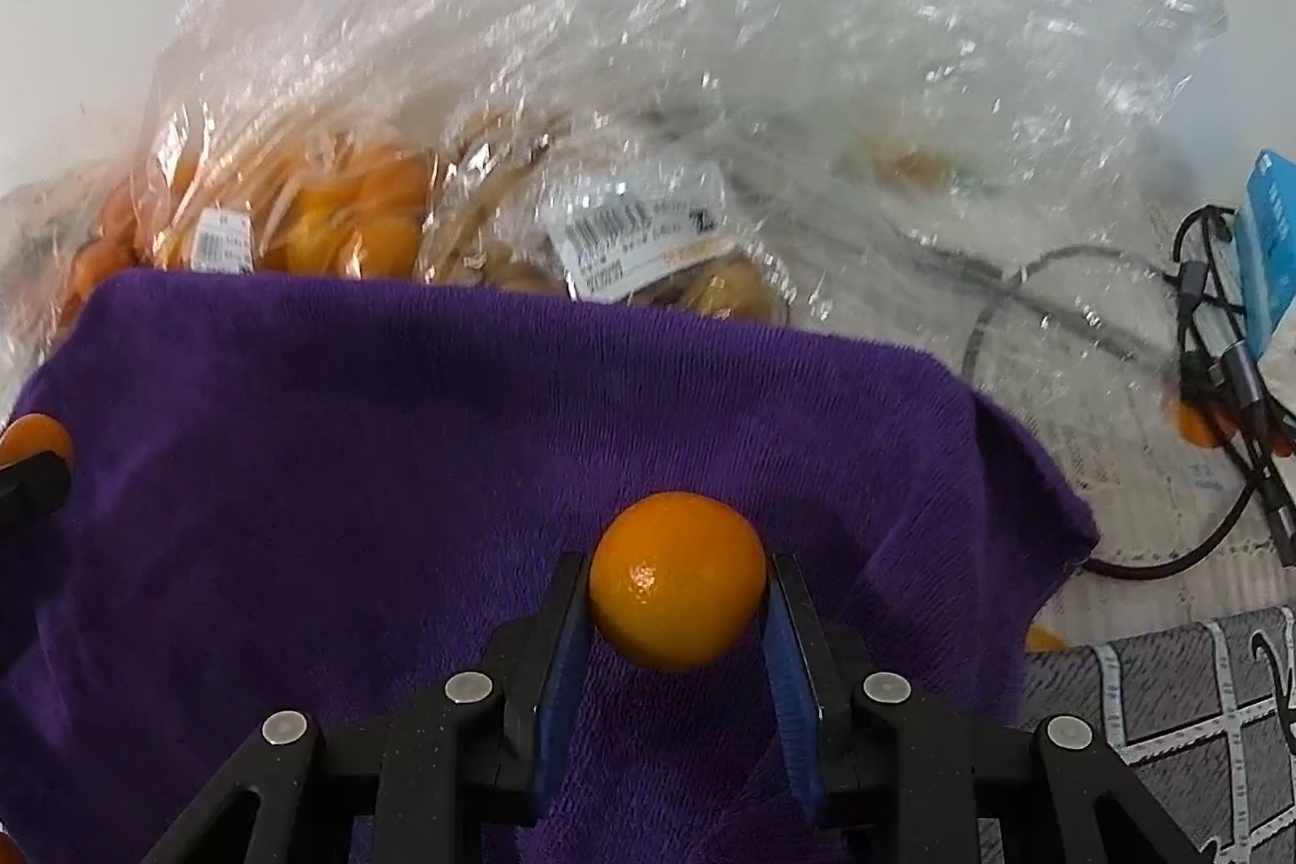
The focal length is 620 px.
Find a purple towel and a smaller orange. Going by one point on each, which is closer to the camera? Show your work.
Purple towel: pixel (322, 481), depth ≈ 15.9 cm
Smaller orange: pixel (678, 571), depth ≈ 10.0 cm
Comparison: 10.0 < 15.9
Answer: smaller orange
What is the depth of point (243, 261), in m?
0.185
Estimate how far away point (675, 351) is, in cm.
14.4
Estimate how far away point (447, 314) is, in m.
0.155
